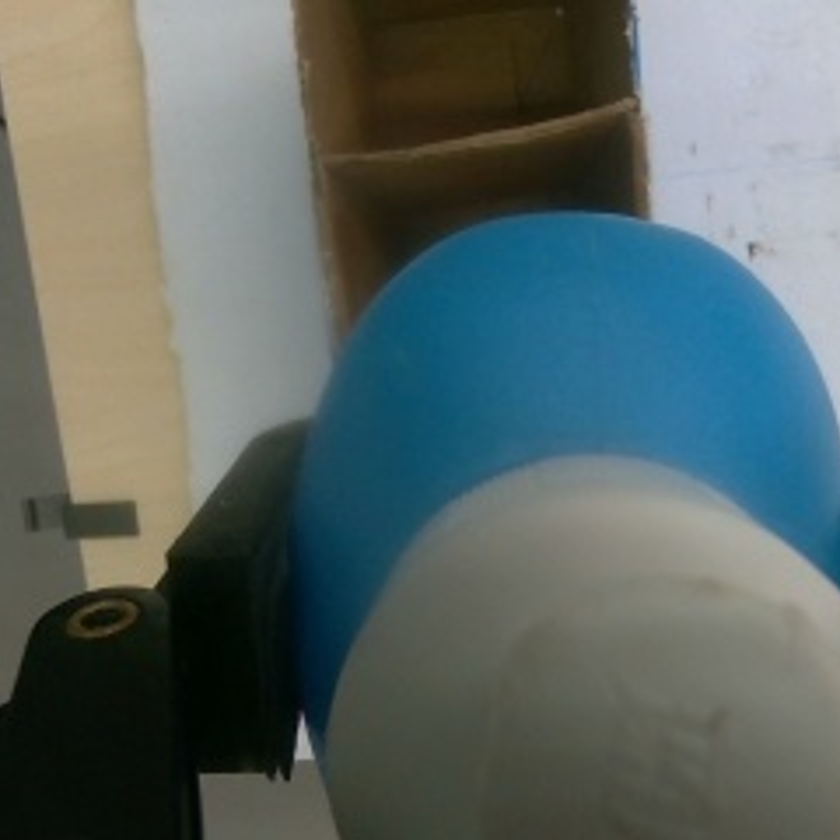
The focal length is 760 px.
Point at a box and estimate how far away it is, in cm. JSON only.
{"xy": [470, 103], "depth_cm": 37.8}
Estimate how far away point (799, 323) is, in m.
0.39
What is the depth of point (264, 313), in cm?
40.9
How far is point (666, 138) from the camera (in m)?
0.38
